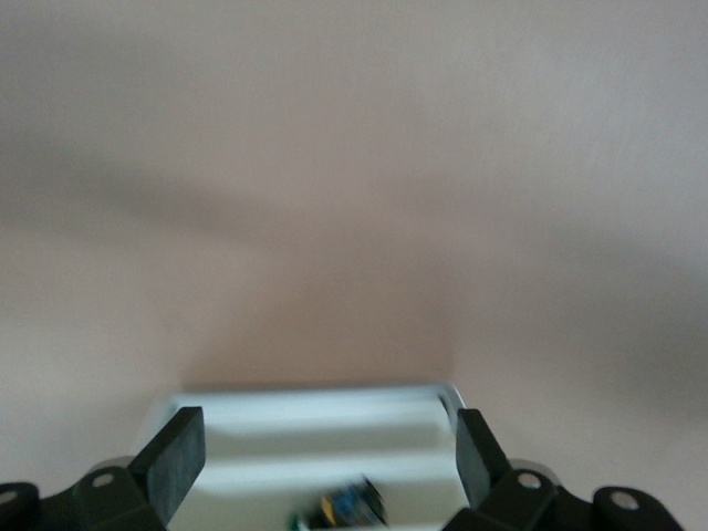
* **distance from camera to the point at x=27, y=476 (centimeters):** 44.8
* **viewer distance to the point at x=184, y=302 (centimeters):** 37.5
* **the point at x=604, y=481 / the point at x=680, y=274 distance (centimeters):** 28.2
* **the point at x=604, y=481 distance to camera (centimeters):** 52.0
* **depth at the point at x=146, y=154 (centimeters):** 32.0
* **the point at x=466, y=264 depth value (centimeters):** 37.9
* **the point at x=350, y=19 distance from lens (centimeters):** 29.2
